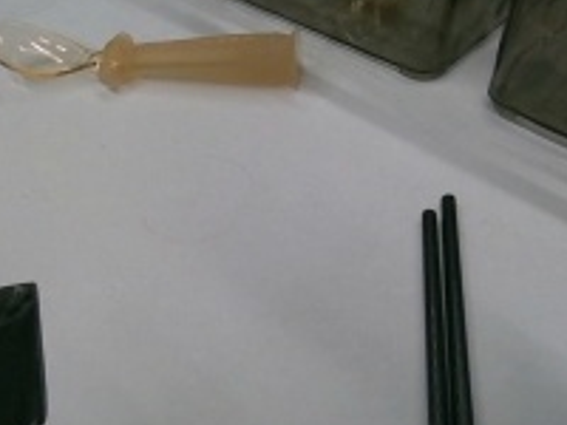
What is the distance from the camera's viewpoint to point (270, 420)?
0.145 metres

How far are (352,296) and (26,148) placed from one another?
0.438 ft

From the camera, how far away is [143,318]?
169 millimetres

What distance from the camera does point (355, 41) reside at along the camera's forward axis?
248 millimetres

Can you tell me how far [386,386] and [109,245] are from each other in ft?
0.309

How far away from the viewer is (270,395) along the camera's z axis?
150 mm

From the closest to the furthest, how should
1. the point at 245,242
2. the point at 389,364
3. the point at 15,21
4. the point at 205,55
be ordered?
the point at 389,364 < the point at 245,242 < the point at 205,55 < the point at 15,21

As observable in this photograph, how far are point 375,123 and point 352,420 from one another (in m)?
0.112

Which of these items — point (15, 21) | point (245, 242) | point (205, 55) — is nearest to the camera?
point (245, 242)

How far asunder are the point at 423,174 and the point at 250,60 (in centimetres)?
8.0

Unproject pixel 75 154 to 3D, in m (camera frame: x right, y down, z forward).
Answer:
(-0.074, -0.020, 0.220)

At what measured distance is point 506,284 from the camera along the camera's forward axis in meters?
0.169

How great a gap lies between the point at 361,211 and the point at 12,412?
133mm

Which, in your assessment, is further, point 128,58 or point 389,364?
point 128,58

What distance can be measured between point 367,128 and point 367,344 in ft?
0.287

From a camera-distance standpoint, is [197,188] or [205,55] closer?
[197,188]

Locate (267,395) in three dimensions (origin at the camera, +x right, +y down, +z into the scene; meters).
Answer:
(-0.004, 0.045, 0.150)

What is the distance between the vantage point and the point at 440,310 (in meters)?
0.163

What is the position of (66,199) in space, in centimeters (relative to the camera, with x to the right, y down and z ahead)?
(-7.2, -0.4, 20.4)

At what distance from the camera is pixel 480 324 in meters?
0.161

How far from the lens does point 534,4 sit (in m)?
0.189

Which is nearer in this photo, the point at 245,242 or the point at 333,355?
the point at 333,355

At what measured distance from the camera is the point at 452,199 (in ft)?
0.623
